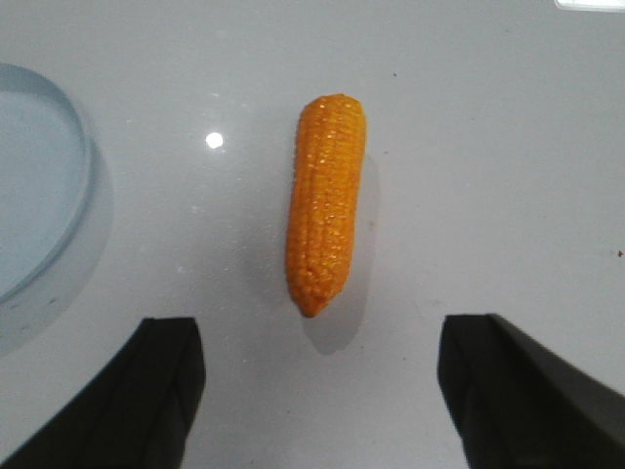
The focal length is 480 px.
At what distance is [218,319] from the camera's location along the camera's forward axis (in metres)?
0.290

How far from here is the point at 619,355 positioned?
0.277 meters

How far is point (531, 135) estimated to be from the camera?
0.331m

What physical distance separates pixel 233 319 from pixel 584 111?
10.87 inches

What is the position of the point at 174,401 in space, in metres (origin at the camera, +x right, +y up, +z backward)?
(-0.025, -0.033, -0.090)

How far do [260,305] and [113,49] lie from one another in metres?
0.229

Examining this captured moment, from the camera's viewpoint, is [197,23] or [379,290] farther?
[197,23]

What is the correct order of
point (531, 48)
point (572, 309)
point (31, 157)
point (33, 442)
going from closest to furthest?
1. point (33, 442)
2. point (572, 309)
3. point (31, 157)
4. point (531, 48)

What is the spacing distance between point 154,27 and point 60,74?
0.257 ft

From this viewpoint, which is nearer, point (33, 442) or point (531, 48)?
point (33, 442)

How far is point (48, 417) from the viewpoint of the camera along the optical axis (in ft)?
0.895

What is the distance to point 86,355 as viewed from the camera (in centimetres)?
28.4

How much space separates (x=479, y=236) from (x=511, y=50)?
0.152m

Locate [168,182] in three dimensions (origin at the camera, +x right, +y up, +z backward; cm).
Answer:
(-9.5, 2.8, -32.5)

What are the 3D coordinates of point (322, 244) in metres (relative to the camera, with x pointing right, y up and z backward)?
(0.007, -0.012, -0.264)

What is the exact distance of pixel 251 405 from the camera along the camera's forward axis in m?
0.272

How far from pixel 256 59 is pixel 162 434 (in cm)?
32.1

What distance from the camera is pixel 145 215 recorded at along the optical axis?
316 mm

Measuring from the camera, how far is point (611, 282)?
293 mm

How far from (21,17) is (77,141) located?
13.3 cm

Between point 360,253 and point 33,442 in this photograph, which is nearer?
point 33,442

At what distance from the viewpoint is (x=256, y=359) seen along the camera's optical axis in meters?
0.281

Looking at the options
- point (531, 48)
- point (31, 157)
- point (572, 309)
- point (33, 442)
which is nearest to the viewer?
point (33, 442)
